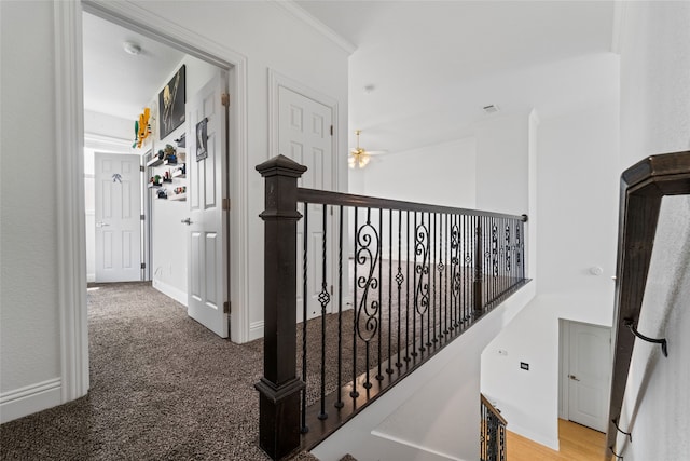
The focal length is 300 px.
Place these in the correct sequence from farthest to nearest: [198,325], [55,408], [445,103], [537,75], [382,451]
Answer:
[445,103], [537,75], [198,325], [382,451], [55,408]

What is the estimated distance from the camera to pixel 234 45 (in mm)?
2068

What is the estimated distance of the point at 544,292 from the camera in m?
4.98

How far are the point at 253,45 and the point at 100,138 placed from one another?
3.92 metres

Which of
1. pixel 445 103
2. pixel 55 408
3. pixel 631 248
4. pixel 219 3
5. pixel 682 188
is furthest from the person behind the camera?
pixel 445 103

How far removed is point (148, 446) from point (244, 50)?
2.31m

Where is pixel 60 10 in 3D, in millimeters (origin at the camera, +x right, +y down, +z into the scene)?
(-1309, -1013, 1374)

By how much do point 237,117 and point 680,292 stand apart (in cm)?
230

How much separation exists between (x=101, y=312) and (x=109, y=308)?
18cm

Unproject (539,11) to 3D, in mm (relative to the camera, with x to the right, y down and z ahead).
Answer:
(1668, -1876, 2557)

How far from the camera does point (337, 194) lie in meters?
1.27

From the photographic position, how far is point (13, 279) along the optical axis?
1.27 meters

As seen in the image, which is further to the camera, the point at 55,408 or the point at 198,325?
the point at 198,325

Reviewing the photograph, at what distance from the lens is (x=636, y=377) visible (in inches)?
59.9

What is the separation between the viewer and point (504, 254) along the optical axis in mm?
4000

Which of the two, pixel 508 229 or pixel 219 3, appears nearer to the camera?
pixel 219 3

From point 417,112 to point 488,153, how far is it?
1.35 metres

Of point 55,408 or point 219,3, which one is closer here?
point 55,408

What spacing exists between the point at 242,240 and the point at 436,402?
1.82m

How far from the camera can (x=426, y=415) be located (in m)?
2.11

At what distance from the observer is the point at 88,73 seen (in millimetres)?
3373

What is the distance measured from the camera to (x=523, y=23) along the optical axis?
2.70 m

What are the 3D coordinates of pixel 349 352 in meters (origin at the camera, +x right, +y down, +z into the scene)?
(0.03, 0.80, 1.96)
